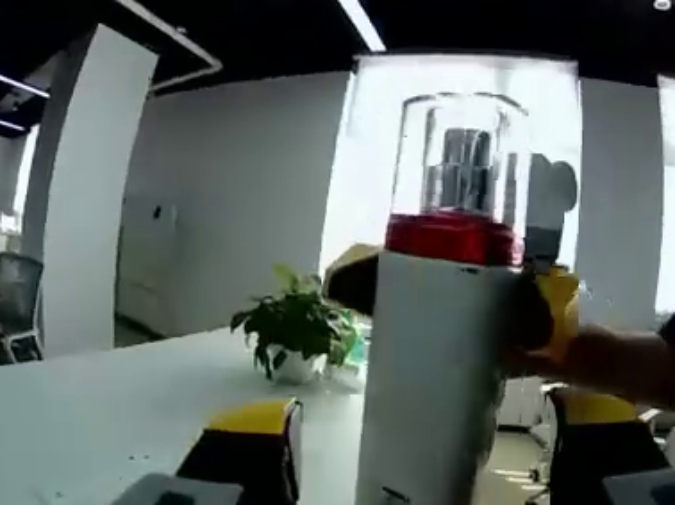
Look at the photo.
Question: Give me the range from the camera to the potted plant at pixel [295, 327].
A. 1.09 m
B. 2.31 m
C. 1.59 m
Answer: A.

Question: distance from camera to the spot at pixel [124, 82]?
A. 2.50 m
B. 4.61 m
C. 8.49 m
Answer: A.

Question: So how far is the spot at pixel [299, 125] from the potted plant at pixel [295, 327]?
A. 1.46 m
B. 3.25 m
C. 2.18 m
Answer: C.

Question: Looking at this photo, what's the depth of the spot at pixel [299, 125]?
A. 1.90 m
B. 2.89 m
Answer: B.

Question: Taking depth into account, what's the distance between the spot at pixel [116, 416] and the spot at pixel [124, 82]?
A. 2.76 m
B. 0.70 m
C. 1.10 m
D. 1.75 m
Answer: A.

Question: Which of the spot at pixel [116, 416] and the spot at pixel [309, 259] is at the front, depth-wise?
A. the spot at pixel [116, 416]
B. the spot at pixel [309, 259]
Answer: A.

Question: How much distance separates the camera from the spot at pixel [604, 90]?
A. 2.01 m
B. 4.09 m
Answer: A.

